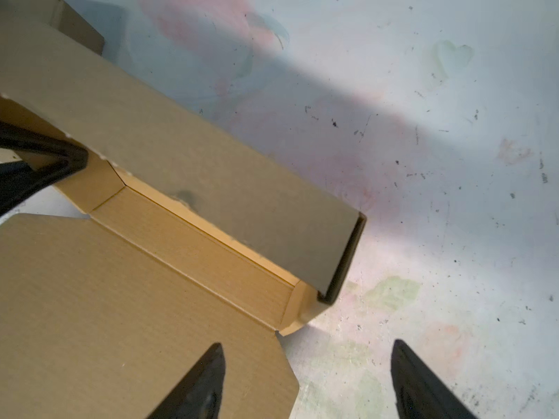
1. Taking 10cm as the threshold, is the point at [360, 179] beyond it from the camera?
yes
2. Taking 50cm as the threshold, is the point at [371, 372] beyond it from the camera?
no
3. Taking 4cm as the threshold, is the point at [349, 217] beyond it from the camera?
yes
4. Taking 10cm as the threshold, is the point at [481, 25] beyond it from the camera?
yes
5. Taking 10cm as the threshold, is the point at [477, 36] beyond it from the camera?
yes
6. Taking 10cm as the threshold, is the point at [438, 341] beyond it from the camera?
yes
